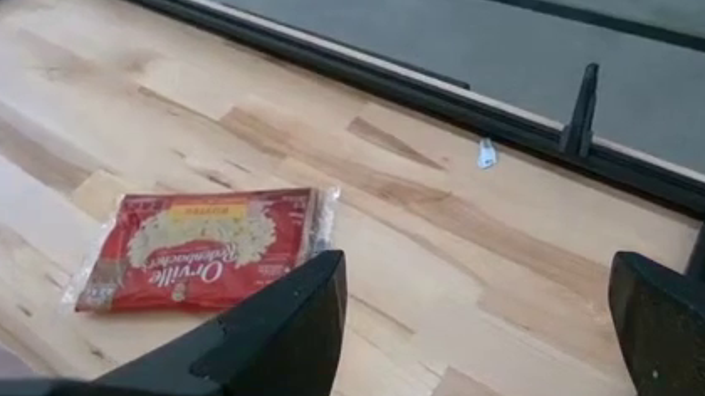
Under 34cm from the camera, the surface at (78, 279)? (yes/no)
No

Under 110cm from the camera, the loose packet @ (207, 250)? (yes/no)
Yes

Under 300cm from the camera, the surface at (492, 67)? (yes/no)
Yes

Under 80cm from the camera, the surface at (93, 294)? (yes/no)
Yes

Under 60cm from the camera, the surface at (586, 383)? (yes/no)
Yes

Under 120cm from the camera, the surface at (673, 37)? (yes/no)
No

